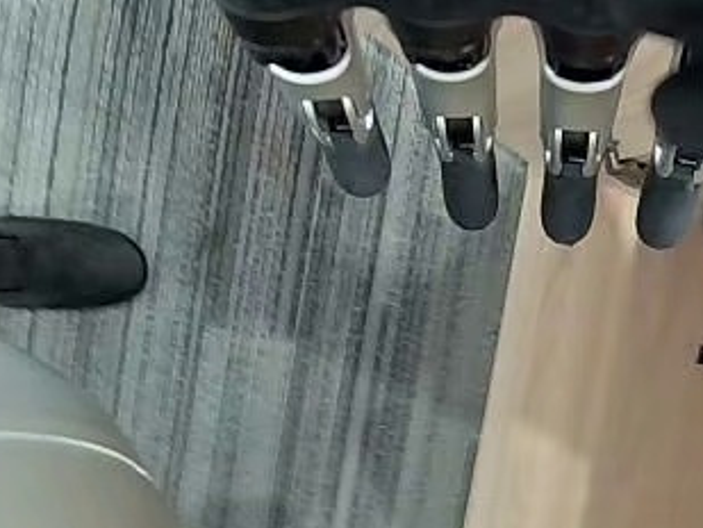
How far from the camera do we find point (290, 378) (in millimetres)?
639

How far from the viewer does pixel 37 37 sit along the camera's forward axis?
59.1 centimetres

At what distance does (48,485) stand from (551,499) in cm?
58.3

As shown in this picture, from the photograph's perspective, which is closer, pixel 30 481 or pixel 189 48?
pixel 30 481

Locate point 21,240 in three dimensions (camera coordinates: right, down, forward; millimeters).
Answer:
(-218, -10, 564)

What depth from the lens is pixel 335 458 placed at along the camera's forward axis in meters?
0.650

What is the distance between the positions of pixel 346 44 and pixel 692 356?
67.5cm

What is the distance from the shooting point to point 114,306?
600 millimetres

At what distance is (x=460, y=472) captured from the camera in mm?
687

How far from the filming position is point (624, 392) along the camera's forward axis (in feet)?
2.207

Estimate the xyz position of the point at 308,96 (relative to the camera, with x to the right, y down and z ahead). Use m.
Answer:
(-0.007, -0.031, 0.150)

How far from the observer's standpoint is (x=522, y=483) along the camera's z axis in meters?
0.640

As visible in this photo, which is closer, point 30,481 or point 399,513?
point 30,481

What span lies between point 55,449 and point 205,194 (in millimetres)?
465

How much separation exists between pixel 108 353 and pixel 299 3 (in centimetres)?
54.1

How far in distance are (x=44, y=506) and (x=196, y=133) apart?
0.496 metres

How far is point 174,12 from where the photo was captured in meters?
0.615

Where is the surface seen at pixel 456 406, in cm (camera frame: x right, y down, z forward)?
(9.9, 13.7, 68.5)

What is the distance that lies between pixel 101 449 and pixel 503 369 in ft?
1.763

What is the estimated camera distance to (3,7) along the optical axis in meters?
0.587
